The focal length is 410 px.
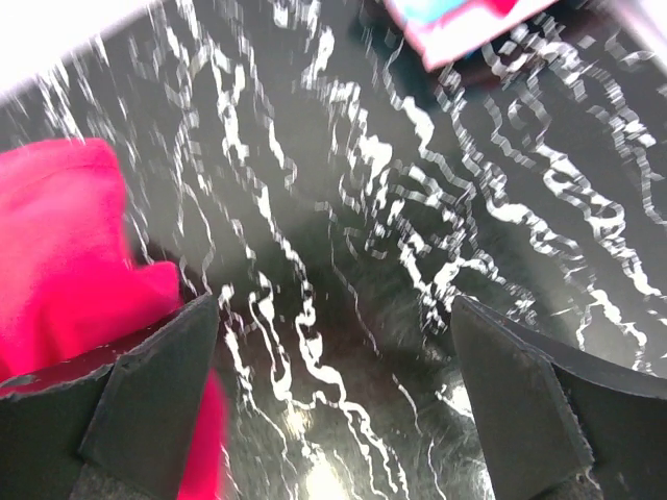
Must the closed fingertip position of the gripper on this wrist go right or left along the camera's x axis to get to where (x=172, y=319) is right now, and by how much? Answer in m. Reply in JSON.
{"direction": "left", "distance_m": 0.047}

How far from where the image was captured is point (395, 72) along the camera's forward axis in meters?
0.423

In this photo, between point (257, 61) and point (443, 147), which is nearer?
point (443, 147)

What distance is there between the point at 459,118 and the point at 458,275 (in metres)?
0.155

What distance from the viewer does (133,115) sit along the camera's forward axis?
49.9 cm

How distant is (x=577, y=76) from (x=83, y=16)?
22.99 inches

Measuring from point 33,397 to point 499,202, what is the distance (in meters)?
0.369

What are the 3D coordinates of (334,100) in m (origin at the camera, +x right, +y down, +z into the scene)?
(-0.004, -0.164, 0.434)

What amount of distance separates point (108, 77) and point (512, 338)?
59.7 centimetres

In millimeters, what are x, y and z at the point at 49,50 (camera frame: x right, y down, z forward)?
(-383, -271, 536)

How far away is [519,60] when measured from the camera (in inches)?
15.47

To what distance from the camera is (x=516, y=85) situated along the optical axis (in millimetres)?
388

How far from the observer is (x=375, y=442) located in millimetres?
351

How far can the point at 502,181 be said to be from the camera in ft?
1.221

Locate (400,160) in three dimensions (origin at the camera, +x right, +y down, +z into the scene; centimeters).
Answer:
(6.2, -9.2, 40.1)

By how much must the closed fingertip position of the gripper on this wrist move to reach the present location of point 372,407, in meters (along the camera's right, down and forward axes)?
(0.032, 0.115, 0.209)

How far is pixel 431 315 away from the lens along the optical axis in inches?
14.27

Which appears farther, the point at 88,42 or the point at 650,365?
the point at 88,42

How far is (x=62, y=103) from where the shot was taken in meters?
0.535

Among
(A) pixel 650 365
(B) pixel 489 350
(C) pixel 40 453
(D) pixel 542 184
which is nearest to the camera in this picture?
(C) pixel 40 453

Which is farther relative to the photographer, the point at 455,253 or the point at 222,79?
the point at 222,79

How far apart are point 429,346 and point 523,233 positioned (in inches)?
5.08

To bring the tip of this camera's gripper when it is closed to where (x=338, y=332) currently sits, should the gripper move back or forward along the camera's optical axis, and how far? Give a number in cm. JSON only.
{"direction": "forward", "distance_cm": 23.0}

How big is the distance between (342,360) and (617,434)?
32.1 centimetres

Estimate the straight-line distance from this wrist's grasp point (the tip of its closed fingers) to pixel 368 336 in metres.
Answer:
0.232

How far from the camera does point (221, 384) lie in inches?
15.60

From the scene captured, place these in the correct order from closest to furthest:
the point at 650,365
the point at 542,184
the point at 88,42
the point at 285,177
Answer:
1. the point at 650,365
2. the point at 542,184
3. the point at 285,177
4. the point at 88,42
